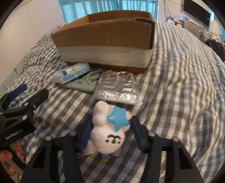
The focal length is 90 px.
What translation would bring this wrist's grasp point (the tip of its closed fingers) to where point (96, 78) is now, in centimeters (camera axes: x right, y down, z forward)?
(-3.4, -6.8, 4.3)

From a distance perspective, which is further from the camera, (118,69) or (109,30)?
(118,69)

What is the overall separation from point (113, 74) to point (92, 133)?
107 millimetres

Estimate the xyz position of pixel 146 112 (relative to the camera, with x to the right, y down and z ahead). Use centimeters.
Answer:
(5.1, 2.6, 12.0)

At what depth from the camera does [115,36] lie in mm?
108

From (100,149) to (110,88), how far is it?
82 millimetres

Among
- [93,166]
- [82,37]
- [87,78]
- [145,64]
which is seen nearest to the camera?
[93,166]

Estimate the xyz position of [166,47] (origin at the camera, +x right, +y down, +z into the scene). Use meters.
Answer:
(0.159, -0.137, 0.191)

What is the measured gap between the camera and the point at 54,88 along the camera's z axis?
0.524 ft

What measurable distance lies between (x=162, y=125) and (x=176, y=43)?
272mm

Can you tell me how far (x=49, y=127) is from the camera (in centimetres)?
12.2

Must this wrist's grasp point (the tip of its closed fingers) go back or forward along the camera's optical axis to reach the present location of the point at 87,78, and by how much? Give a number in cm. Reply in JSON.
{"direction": "forward", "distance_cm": 3.7}

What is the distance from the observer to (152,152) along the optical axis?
0.051m

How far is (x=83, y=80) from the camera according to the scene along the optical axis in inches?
6.45

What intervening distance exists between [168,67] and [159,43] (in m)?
0.127

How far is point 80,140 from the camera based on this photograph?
6.8 cm

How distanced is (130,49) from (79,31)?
0.300ft

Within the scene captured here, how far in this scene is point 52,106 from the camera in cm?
13.3

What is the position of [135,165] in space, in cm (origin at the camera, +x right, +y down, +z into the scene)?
(3.1, 9.3, 8.2)

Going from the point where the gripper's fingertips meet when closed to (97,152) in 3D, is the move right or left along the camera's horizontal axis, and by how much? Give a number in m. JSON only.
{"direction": "left", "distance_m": 0.023}

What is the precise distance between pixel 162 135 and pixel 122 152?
0.060m

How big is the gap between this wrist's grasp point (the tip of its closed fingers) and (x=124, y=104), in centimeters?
2.8

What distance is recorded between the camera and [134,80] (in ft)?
0.513

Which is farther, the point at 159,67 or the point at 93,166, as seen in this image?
the point at 159,67

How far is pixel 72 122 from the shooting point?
0.122m

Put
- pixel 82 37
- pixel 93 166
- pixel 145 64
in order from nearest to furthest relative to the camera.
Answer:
1. pixel 93 166
2. pixel 82 37
3. pixel 145 64

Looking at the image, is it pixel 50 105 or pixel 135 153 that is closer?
pixel 135 153
